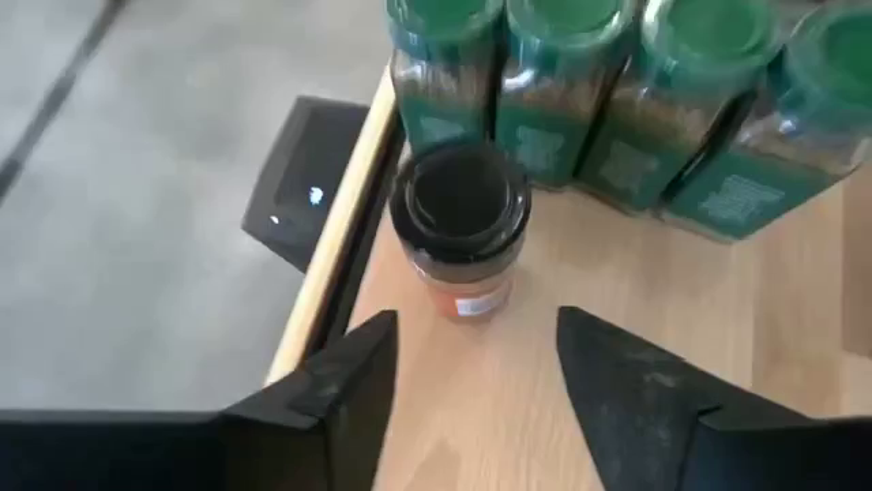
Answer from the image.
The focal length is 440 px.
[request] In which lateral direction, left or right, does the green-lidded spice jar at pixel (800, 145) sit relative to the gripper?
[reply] Right
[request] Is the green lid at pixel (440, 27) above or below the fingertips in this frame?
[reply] Above
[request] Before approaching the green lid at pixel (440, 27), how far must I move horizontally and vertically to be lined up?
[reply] 1.0 centimetres left, 7.5 centimetres up
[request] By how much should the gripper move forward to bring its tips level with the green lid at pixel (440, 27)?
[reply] About 7.3 centimetres
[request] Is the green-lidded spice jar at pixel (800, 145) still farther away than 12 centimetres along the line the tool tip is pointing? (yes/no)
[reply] No
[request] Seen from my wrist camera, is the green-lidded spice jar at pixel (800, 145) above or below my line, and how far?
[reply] 3.7 centimetres up
